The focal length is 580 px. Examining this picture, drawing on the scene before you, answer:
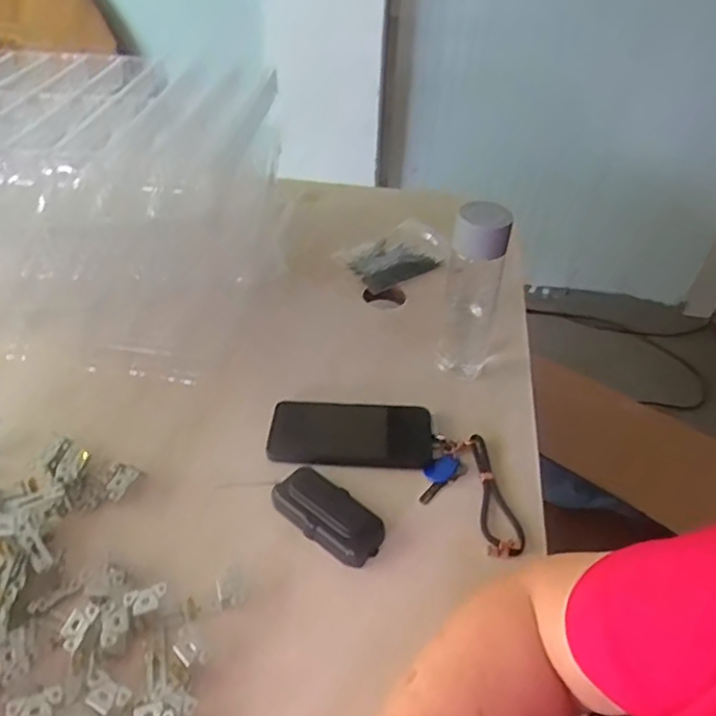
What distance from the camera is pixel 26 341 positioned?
1.930 feet

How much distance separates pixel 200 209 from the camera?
1.903 feet

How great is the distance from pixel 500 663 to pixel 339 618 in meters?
0.141

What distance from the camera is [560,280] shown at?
7.622ft

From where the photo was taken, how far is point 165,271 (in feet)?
1.838

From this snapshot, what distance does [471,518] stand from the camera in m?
0.543

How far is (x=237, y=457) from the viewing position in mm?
580

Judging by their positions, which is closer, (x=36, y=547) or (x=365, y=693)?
(x=365, y=693)

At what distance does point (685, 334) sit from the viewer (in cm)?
211.5

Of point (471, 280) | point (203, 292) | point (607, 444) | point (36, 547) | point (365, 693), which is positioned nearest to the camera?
point (365, 693)

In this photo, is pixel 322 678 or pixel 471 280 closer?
pixel 322 678

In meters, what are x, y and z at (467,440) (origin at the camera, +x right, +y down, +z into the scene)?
(0.114, 0.086, 0.609)

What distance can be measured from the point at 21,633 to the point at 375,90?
5.376 feet

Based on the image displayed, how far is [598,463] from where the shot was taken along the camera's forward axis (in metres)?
1.299

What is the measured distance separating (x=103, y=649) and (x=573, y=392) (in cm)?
107.2

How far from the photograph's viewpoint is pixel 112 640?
17.06 inches

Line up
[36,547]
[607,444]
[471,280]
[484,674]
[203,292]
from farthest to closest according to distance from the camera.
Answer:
[607,444]
[471,280]
[203,292]
[36,547]
[484,674]

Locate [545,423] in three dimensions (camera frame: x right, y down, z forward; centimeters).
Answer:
(42.2, 14.6, 131.3)

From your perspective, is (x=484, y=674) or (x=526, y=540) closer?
(x=484, y=674)

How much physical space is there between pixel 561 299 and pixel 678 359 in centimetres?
47.4

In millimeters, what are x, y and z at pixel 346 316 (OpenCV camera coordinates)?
(-15, -52, 745)

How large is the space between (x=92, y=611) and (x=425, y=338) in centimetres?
49.8

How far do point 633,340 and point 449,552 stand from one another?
184.0 centimetres
